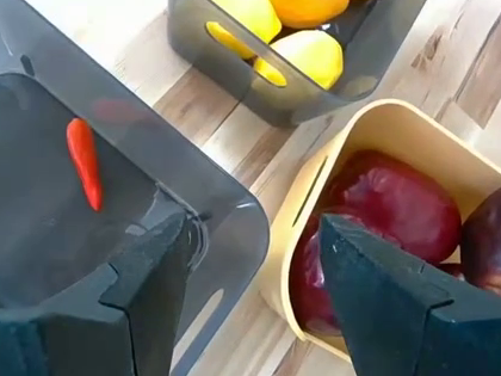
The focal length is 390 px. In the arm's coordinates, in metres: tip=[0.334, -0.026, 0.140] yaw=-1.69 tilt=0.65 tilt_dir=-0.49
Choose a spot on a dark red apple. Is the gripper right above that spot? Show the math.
Dark red apple: pixel (394, 197)
Going straight down, the gripper lands at: (178, 251)
Error right in the picture ≈ 0.120 m
Error up in the picture ≈ 0.030 m
Picture right, in the arm's axes = (cos(yaw), sin(yaw)) = (cos(-1.69), sin(-1.69)) = (-0.119, -0.993)
Picture up, in the arm's axes = (-sin(yaw), cos(yaw)) = (0.993, -0.119)
Move = error right × picture right + error up × picture up = 0.120 × (-0.119, -0.993) + 0.030 × (0.993, -0.119) = (0.016, -0.123) m
Goal = tip + move = (0.334, -0.026) + (0.016, -0.123) = (0.350, -0.149) m
Length of the move = √(0.016² + (-0.123)²) = 0.124 m
Lined up (within 0.02 m)? 0.124 ≥ 0.02, so no
